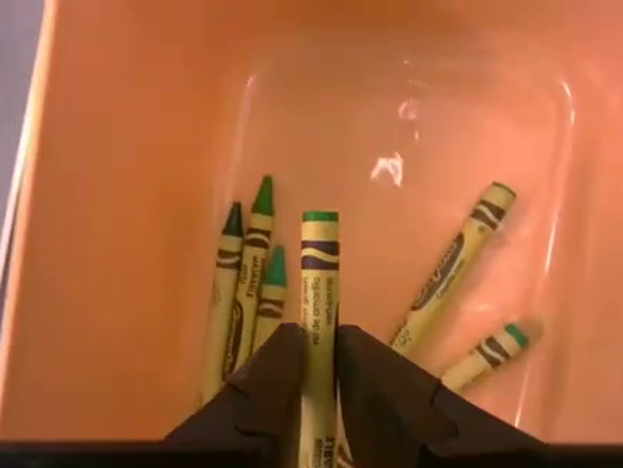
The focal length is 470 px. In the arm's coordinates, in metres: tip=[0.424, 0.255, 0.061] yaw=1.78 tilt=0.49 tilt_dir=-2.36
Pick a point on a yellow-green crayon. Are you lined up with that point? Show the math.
Yellow-green crayon: pixel (315, 324)
Spot straight below the gripper: (350, 327)
Offset right in the picture ≈ 0.000 m
Offset up in the picture ≈ 0.005 m
Picture right, in the arm's axes = (cos(yaw), sin(yaw)) = (cos(1.78), sin(1.78)) = (-0.208, 0.978)
Picture up, in the arm's axes = (-sin(yaw), cos(yaw)) = (-0.978, -0.208)
Move = offset right * picture right + offset up * picture up = 0.000 * (-0.208, 0.978) + 0.005 * (-0.978, -0.208) = (-0.005, -0.001) m
New position = tip + move = (0.424, 0.255) + (-0.005, -0.001) = (0.419, 0.254) m
Length of the move = sqrt((-0.005)^2 + (-0.001)^2) = 0.005 m
Lined up (within 0.02 m)? 0.005 < 0.02, so yes
